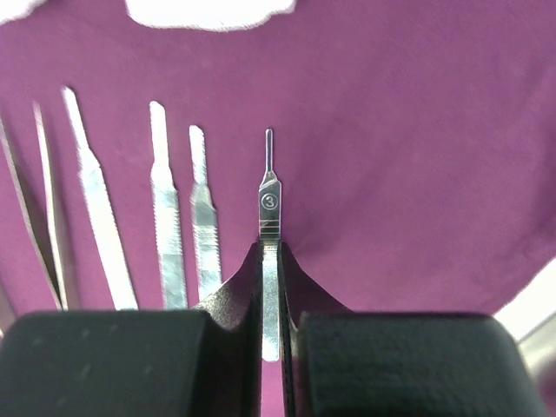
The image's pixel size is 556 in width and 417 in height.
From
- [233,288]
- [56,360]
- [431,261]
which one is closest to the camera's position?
[56,360]

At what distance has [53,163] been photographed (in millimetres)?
140

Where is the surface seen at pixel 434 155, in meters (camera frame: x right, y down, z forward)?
(0.062, -0.020, 0.129)

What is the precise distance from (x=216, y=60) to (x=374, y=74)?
0.056m

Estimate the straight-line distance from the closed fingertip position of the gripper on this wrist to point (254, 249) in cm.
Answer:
1.5

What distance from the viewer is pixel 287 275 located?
0.345 ft

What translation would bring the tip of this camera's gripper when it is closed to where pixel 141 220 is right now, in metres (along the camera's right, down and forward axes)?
(-0.058, -0.014, 0.000)

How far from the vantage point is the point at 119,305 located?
174mm

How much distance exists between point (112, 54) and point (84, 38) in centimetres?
1.0

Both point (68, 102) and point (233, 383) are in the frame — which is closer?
point (233, 383)

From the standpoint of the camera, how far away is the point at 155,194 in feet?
0.469

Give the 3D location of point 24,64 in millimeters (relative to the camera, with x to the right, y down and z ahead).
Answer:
(-92, -53, 123)

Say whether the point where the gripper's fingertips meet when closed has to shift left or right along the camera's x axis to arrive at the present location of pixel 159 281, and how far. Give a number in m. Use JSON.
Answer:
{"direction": "left", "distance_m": 0.055}

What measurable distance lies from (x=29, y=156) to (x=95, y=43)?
0.058 meters

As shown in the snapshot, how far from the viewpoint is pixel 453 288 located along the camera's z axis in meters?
0.156

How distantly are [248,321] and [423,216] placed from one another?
3.90 inches

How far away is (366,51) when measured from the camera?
11.4 centimetres

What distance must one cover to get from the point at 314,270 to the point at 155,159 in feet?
0.280

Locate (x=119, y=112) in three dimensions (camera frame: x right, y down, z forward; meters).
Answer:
(-0.060, -0.037, 0.129)

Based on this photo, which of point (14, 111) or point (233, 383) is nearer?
point (233, 383)

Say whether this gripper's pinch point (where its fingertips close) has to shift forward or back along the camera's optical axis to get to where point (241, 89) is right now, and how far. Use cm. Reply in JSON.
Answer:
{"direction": "back", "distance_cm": 2.6}

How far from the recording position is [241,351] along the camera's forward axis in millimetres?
47

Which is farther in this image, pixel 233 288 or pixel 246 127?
pixel 246 127

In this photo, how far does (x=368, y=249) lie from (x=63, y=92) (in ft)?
0.456

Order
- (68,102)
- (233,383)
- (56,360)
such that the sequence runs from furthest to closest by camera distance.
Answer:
(68,102)
(233,383)
(56,360)

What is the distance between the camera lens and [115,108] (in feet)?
0.423

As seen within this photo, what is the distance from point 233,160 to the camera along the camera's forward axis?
5.34 inches
